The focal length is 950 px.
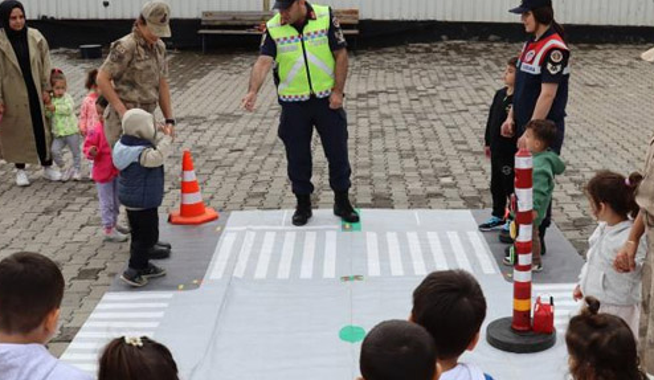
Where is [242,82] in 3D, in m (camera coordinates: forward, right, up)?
(17.53, -1.54, 1.96)

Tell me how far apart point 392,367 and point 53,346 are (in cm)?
406

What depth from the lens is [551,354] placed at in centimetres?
569

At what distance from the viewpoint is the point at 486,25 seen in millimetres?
21413

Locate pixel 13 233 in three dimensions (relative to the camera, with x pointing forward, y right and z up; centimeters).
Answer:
(838, -277, -39)

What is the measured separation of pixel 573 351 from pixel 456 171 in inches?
287

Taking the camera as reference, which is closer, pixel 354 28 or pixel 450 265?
pixel 450 265

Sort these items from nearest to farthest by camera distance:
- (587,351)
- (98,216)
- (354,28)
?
(587,351), (98,216), (354,28)

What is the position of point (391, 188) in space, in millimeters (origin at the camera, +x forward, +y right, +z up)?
(9648, 650, 12)

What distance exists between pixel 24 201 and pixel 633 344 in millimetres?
7526

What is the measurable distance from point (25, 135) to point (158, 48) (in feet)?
9.39

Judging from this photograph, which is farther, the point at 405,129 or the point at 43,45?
the point at 405,129

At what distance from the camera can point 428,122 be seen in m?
13.4

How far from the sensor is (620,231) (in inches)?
189

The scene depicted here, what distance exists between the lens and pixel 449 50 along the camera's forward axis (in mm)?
20720

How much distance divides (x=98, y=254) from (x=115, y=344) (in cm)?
556

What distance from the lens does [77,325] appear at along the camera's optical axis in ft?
20.7

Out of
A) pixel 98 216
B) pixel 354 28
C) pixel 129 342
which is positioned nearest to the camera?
pixel 129 342

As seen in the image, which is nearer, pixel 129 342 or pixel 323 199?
pixel 129 342

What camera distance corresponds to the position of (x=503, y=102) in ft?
24.8

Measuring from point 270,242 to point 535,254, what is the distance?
2.13 metres

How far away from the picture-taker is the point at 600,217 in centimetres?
489

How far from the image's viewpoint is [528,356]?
223 inches
